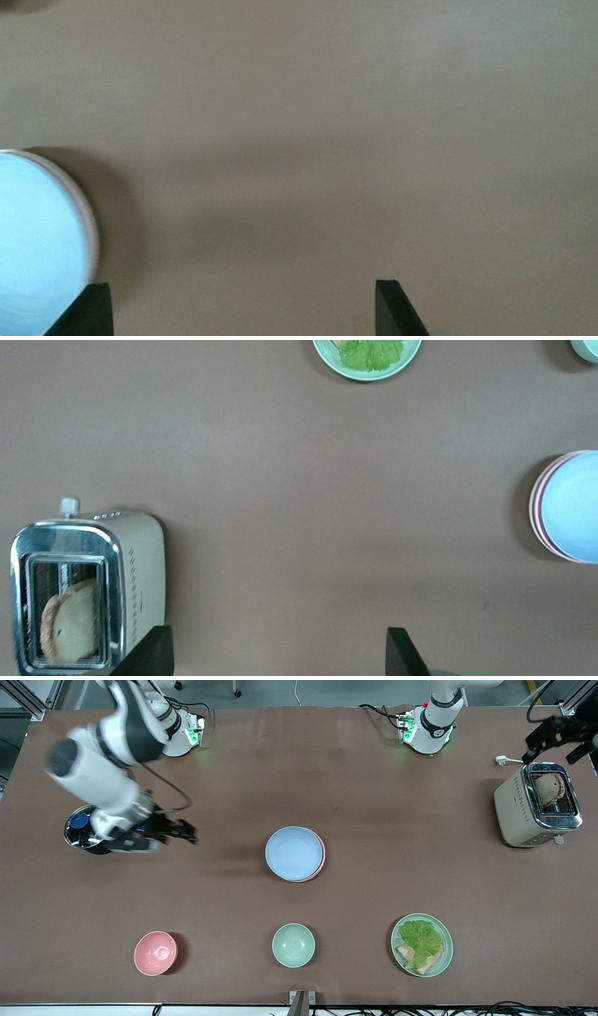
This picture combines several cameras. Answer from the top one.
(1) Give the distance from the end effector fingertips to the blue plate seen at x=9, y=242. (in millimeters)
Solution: 415 millimeters.
